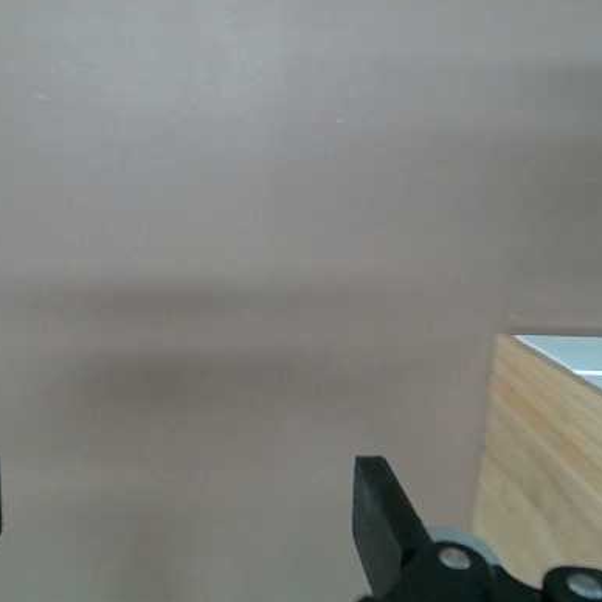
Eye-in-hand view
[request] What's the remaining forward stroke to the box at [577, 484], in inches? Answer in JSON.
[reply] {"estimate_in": 11.6}
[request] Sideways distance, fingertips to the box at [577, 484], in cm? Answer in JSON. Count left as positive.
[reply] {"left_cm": -29.4}
